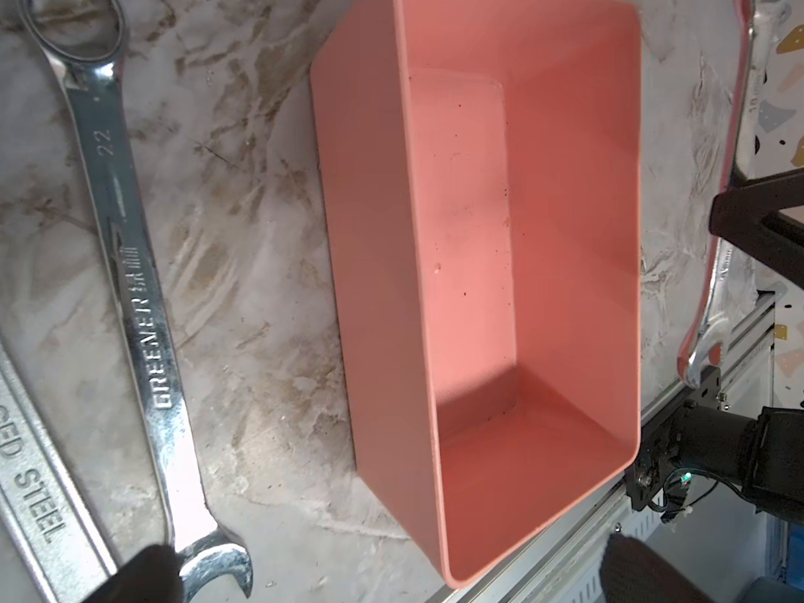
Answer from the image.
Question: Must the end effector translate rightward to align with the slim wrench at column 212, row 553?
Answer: No

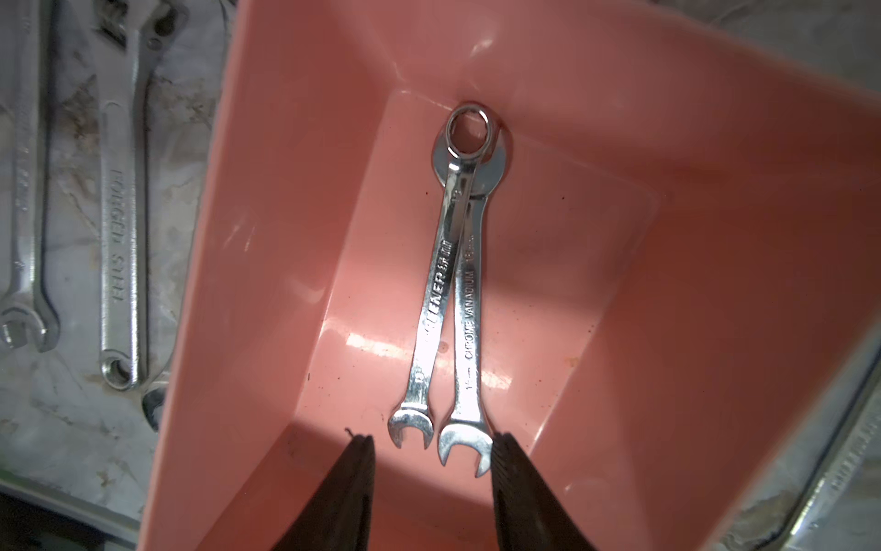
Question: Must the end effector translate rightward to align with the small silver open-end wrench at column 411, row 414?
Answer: No

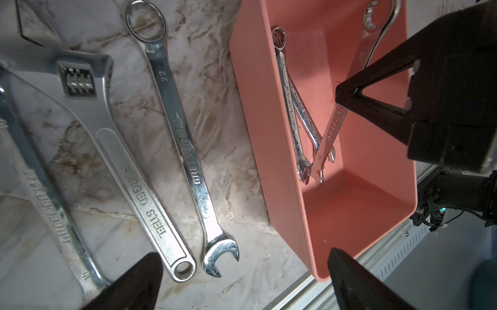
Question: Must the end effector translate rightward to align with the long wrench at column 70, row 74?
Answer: No

